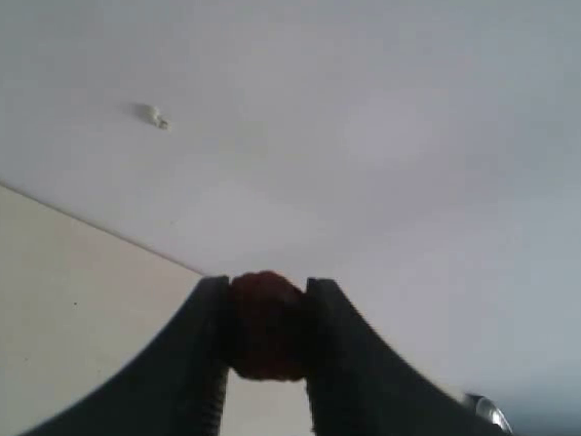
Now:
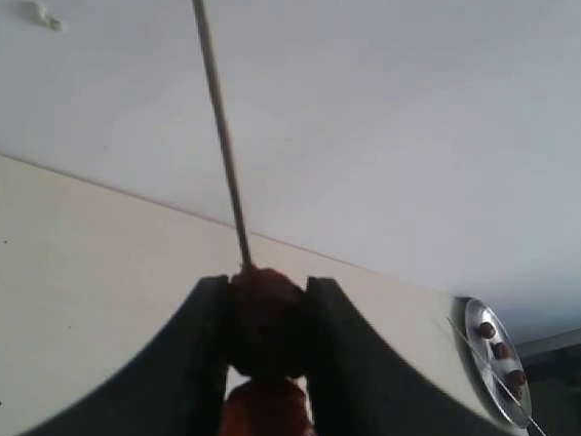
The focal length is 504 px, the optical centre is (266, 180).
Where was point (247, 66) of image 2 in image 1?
[316, 170]
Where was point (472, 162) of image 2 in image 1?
[502, 271]
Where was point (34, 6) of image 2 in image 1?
[148, 109]
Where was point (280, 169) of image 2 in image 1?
[323, 258]
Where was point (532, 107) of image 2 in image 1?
[564, 229]
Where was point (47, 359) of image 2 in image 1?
hidden
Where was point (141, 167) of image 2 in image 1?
[198, 243]
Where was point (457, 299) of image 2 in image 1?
[468, 395]
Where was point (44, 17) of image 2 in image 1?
[156, 118]
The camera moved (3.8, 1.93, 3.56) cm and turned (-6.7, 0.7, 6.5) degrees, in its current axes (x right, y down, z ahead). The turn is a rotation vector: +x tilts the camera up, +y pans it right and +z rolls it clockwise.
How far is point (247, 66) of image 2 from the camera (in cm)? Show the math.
In image 1: (316, 170)
Lens distortion: small
With the camera's turn undone = (316, 170) rotated by (6.7, -0.7, -6.5) degrees = (305, 105)
Parallax in x = 305 - 247 = 58 px
Pixels from centre = 305 - 266 = 39 px
Depth = (focal length * move right - pixels from centre * move ahead) / parallax = (504 * 3.8 - 39 * 3.56) / 58 = (1915.2 - 138.84) / 58 = 1776.36 / 58 = 30.6 cm
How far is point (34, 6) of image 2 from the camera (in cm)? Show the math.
In image 1: (148, 109)
Lens distortion: small
With the camera's turn undone = (148, 109) rotated by (6.7, -0.7, -6.5) degrees = (128, 62)
Parallax in x = 128 - 34 = 94 px
Pixels from centre = 128 - 266 = -138 px
Depth = (focal length * move right - pixels from centre * move ahead) / parallax = (504 * 3.8 - (-138) * 3.56) / 94 = (1915.2 - (-491.28)) / 94 = 2406.48 / 94 = 25.6 cm
